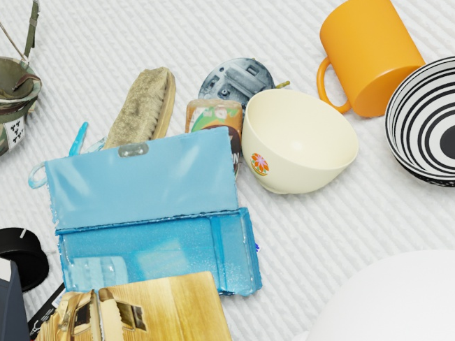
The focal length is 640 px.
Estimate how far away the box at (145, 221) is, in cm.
68.8
